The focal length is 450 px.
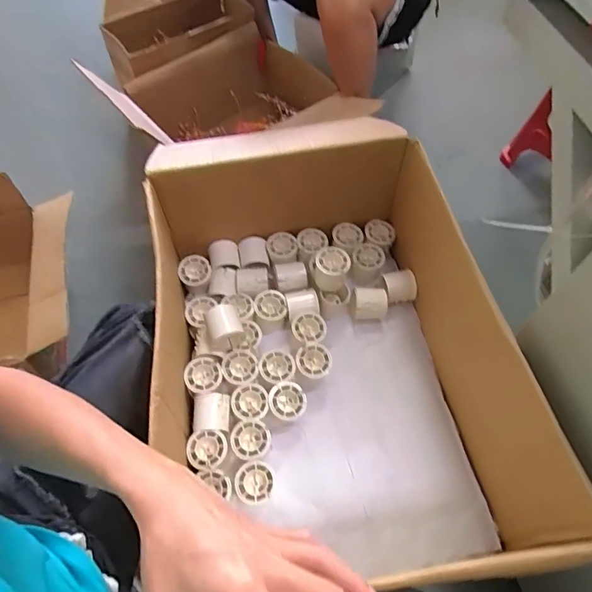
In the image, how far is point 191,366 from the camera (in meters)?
0.678

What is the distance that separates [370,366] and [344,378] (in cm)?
5.0

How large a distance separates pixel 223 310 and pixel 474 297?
0.370 metres

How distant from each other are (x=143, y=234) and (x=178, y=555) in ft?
3.161

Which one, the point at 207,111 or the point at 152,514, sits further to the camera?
the point at 207,111

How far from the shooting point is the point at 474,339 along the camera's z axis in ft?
2.157

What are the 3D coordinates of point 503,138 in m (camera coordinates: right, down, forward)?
(0.585, -0.444, 1.280)

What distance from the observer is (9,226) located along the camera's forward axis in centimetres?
101.6

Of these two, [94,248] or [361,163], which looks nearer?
[361,163]

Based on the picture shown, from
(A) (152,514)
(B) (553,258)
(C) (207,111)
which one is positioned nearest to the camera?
(A) (152,514)

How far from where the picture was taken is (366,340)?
2.512 feet

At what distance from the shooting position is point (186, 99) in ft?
4.021

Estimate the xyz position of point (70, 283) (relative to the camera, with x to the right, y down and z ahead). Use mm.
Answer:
(-557, -30, 1124)

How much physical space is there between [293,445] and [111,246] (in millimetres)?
728

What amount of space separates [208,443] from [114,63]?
1.092 metres

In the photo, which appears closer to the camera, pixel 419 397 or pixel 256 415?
pixel 256 415

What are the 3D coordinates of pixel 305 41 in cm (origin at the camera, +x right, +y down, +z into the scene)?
(2.5, -68.9, 123.1)

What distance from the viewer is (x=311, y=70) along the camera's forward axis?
1.220 m

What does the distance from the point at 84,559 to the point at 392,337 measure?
52.5cm

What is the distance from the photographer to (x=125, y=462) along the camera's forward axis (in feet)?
1.083

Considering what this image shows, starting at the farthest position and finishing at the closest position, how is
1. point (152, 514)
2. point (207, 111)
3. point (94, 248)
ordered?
point (207, 111) → point (94, 248) → point (152, 514)

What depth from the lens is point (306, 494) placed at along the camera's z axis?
2.133 feet

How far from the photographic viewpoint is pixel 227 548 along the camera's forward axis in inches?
11.13
